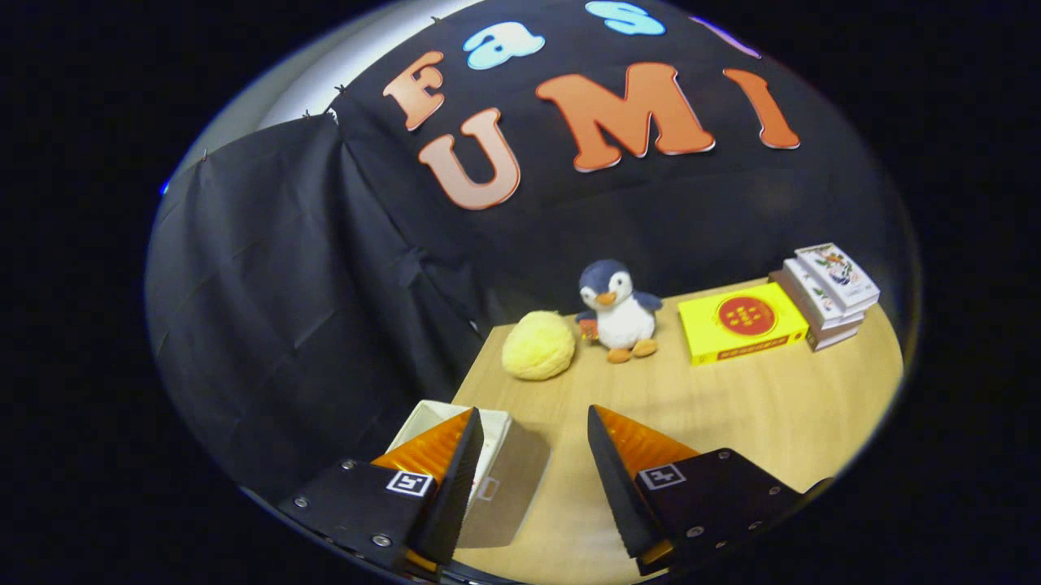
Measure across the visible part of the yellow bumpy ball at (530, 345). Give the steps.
True size ≈ 14.6 cm
Endpoints: (503, 345), (574, 345)
Size in the image = 574 - 503 = 71 px
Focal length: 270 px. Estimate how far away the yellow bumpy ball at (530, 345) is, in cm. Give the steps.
Depth = focal length × true size / size in the image = 270 × 14.6 / 71 = 55.5 cm
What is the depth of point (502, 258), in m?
0.891
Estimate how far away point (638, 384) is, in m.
0.452
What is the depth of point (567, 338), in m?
0.539
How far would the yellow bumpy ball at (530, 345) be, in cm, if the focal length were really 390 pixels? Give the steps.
Depth = focal length × true size / size in the image = 390 × 14.6 / 71 = 80.2 cm
